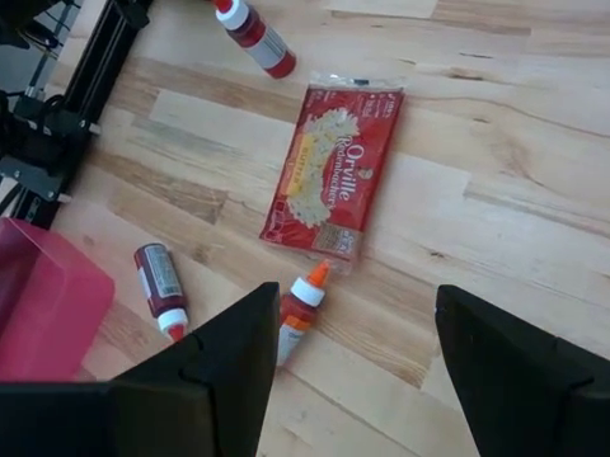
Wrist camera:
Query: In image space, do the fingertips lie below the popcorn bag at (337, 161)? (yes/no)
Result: Yes
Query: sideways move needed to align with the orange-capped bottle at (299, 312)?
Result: Left 2.9 centimetres
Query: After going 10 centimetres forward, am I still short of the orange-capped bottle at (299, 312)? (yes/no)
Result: Yes
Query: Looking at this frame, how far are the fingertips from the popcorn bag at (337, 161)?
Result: 28.2 centimetres
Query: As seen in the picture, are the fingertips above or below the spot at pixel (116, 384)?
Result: Above
